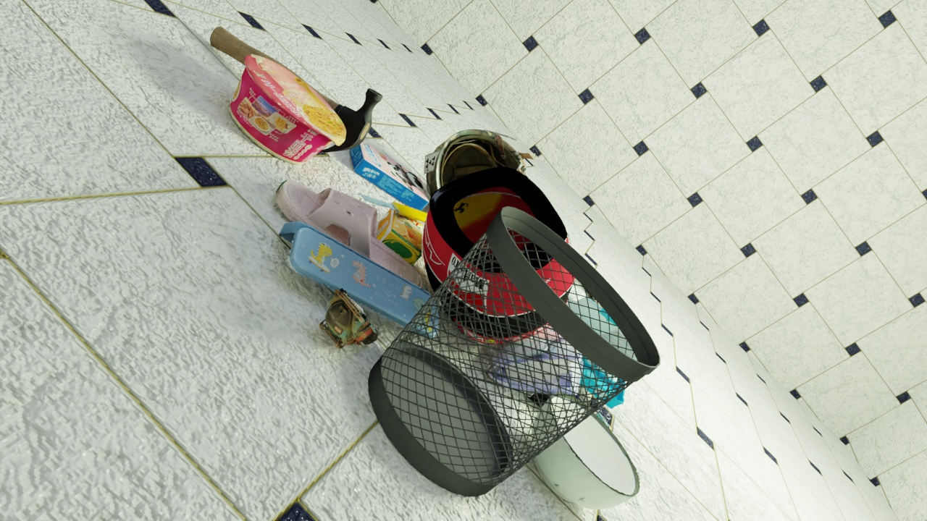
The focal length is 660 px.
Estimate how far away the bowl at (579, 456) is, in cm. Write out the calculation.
Opposite edges: (568, 431), (622, 503)
Physical span ≈ 11.2 cm
Span in pixels = √((622 - 568)² + (503 - 431)²) = 90 px
Depth = focal length × physical span / span in pixels = 660 × 11.2 / 90 = 82.1 cm
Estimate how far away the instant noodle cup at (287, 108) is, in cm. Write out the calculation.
Opposite edges: (244, 57), (343, 141)
Physical span ≈ 19.5 cm
Span in pixels = √((343 - 244)² + (141 - 57)²) = 130 px
Depth = focal length × physical span / span in pixels = 660 × 19.5 / 130 = 99.0 cm
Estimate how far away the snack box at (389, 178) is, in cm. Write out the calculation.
Opposite edges: (355, 147), (425, 207)
Physical span ≈ 17.0 cm
Span in pixels = √((425 - 355)² + (207 - 147)²) = 92 px
Depth = focal length × physical span / span in pixels = 660 × 17.0 / 92 = 122.0 cm
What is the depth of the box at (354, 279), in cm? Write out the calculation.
Opposite edges: (279, 232), (419, 309)
Physical span ≈ 19.3 cm
Span in pixels = √((419 - 279)² + (309 - 232)²) = 160 px
Depth = focal length × physical span / span in pixels = 660 × 19.3 / 160 = 79.6 cm
